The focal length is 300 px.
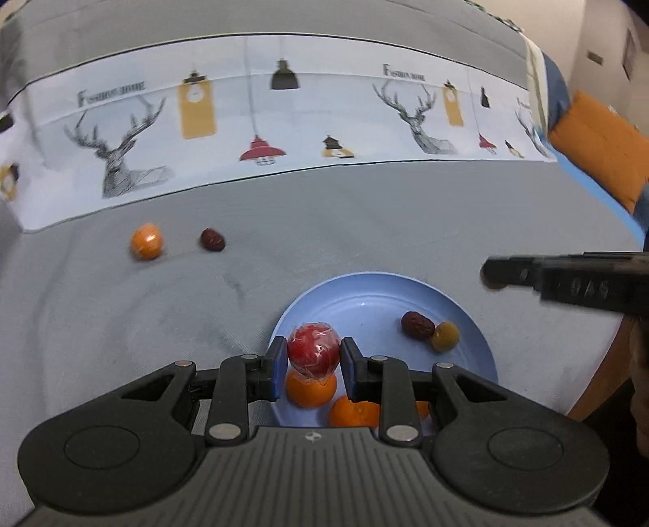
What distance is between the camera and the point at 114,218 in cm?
35.3

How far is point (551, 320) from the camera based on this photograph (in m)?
0.301

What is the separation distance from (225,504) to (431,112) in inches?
30.97

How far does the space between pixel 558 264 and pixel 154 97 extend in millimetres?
586

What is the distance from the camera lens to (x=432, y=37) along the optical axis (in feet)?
1.844

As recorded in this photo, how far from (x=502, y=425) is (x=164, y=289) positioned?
0.307 m

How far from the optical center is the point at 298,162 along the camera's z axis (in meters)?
0.495

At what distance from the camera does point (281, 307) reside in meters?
0.289

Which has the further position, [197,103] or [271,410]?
[197,103]

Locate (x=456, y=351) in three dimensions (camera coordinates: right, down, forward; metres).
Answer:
(0.135, 0.078, 0.261)

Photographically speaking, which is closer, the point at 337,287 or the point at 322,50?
the point at 337,287

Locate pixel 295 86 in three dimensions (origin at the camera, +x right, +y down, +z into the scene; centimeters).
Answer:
(-3.9, -35.0, 50.2)

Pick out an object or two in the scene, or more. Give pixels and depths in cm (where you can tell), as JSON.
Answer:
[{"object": "dark bar", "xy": [568, 280], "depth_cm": 10.2}, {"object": "blue plate", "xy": [365, 296], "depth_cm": 29.5}, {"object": "small yellow fruit", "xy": [445, 337], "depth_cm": 25.2}, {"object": "dark red date", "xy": [416, 324], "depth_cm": 26.7}, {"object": "red wrapped fruit", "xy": [313, 350], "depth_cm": 14.9}, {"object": "orange cushion", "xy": [600, 146]}]

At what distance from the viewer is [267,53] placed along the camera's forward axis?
45.9 cm

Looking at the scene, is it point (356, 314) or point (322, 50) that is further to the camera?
point (322, 50)

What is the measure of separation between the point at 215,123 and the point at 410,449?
54.6cm

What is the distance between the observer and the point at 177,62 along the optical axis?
0.404 metres

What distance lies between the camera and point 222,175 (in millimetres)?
445
